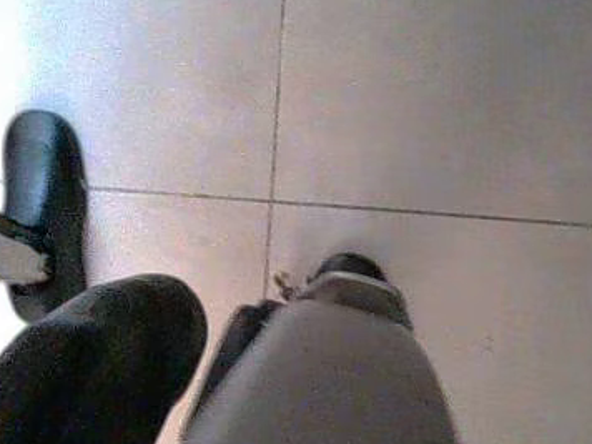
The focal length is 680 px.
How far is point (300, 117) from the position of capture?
59.9 cm

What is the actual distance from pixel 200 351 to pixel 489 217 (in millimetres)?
512

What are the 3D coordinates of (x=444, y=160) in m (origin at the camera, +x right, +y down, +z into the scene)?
(0.130, -0.053, 0.586)

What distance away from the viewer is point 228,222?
613mm

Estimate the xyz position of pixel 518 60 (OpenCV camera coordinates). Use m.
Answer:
(0.190, -0.137, 0.574)

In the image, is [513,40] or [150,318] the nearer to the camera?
[150,318]

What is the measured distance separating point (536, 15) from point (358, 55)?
0.505ft

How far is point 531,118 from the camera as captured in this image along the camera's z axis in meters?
0.576

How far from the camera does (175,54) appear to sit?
1.997 ft

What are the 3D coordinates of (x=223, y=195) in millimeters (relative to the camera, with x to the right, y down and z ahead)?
(-64, -23, 612)

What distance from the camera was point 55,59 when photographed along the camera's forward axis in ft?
2.036

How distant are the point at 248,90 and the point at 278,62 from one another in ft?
0.117

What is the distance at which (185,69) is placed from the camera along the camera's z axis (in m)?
0.609

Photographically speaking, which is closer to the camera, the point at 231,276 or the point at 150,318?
the point at 150,318

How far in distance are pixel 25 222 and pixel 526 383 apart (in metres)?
0.461

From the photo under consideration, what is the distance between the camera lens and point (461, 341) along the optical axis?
591mm

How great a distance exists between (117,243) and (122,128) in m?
0.104

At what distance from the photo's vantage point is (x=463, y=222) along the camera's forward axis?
586 millimetres

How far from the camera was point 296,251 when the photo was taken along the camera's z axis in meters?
0.607

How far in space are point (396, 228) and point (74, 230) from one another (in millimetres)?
288
